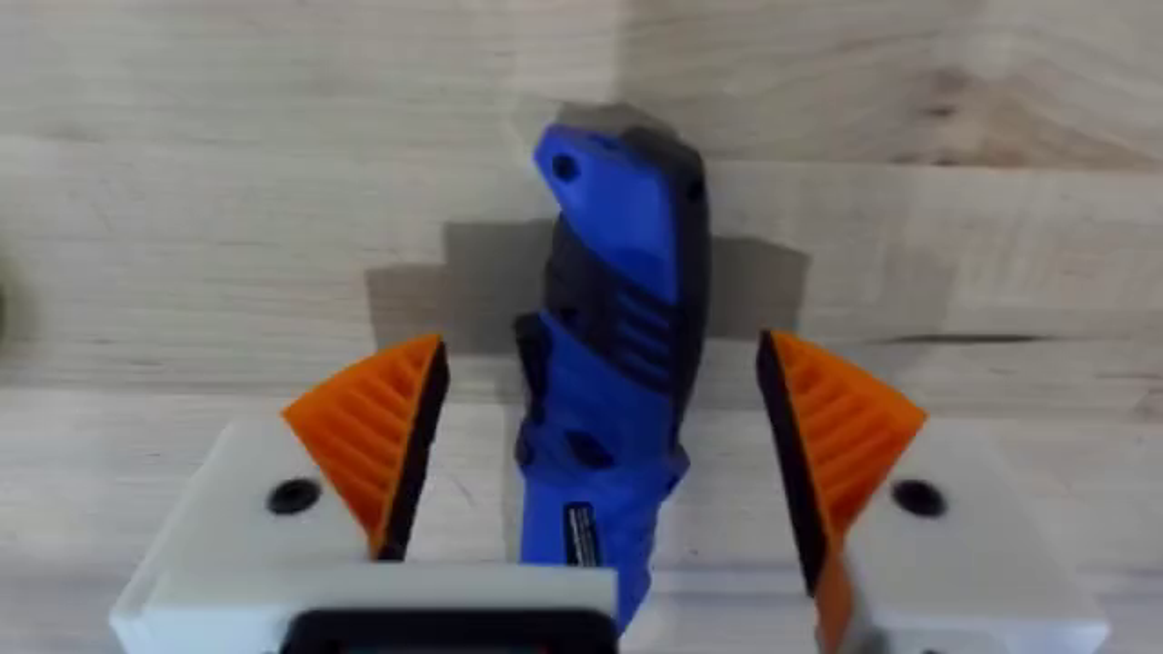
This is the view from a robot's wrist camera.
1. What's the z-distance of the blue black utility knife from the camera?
7.3 inches
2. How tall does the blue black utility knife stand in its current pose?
1.6 inches
